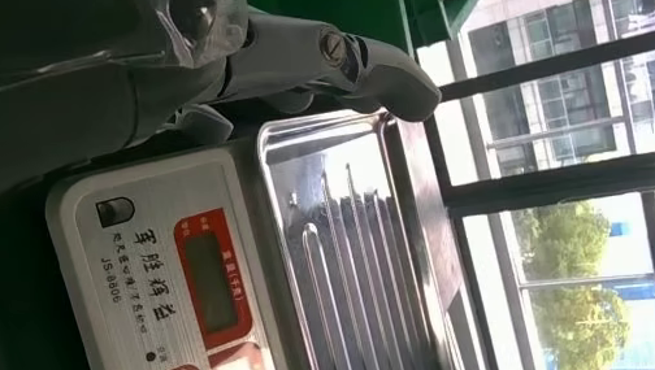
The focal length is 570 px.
[INFO] estimated depth of the surface at x=117, y=325: 10.2 inches
[INFO] viewer distance to the surface at x=137, y=246: 10.5 inches
[INFO] farther one between the surface at x=399, y=155 and the surface at x=202, y=283: the surface at x=399, y=155
[INFO] 3D distance between the surface at x=399, y=155 and the surface at x=159, y=314: 11.1 inches
[INFO] distance from the surface at x=117, y=325 to the surface at x=212, y=270: 2.1 inches
[INFO] the surface at x=137, y=246 to the surface at x=202, y=283 straight line: 1.5 inches
